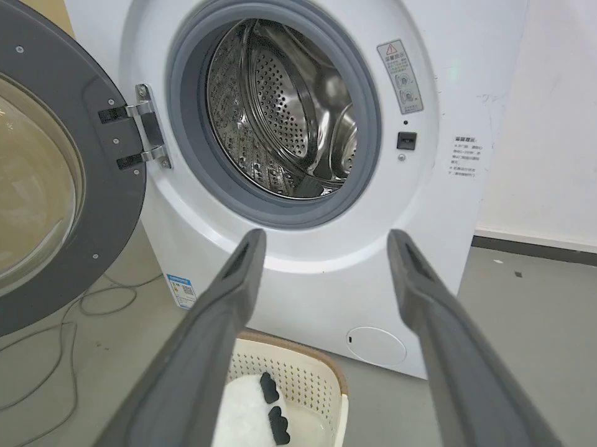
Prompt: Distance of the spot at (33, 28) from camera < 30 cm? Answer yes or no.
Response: no

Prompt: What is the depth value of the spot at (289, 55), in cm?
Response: about 74.7 cm

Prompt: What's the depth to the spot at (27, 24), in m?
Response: about 0.367 m

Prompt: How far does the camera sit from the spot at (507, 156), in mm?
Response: about 753 mm

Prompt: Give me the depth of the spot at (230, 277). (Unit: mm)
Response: about 89 mm

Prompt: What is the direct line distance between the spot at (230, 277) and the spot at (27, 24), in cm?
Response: about 48.8 cm

